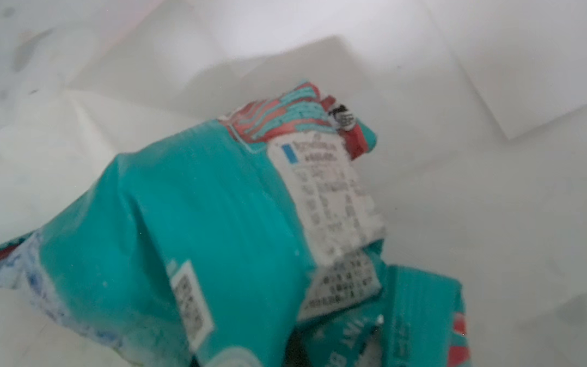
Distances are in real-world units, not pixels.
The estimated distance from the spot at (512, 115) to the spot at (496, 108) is 0.5 cm.
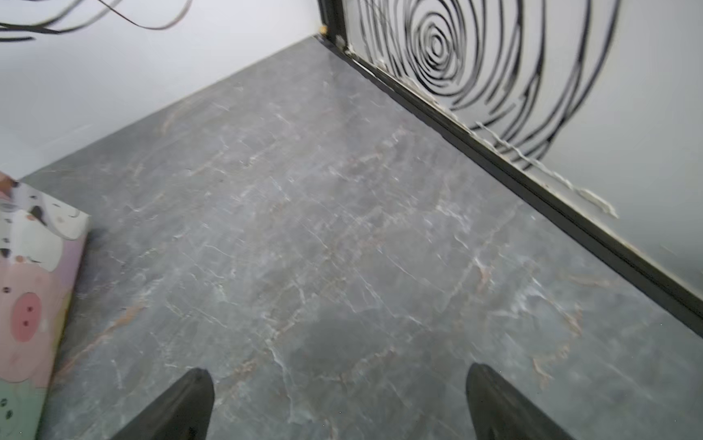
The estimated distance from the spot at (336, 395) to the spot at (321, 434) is 1.8 cm.
